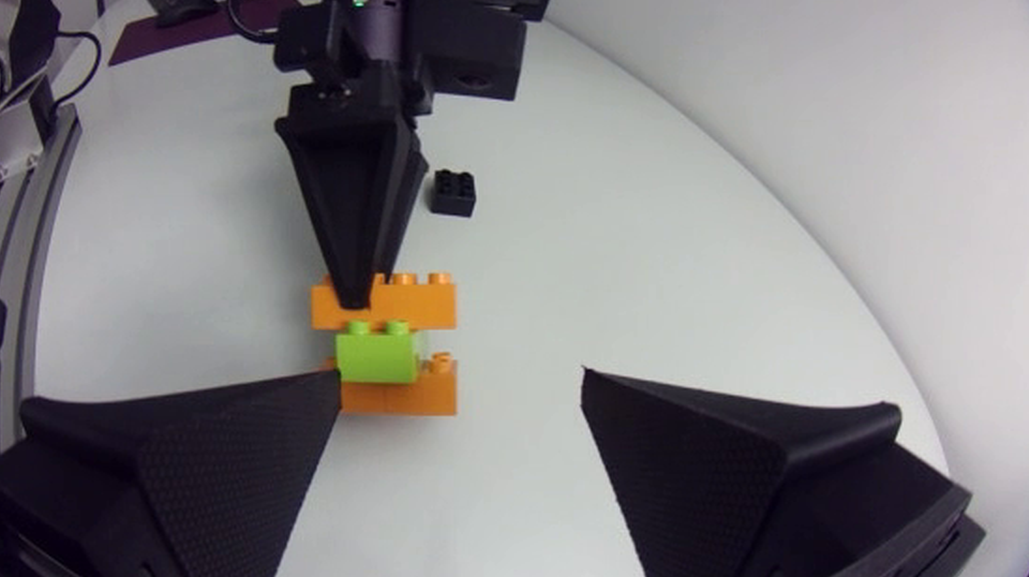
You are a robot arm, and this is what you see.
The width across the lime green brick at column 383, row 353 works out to 0.8 inches.
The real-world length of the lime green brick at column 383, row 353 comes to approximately 1.3 inches.
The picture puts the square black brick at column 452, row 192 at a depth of 12.5 inches.
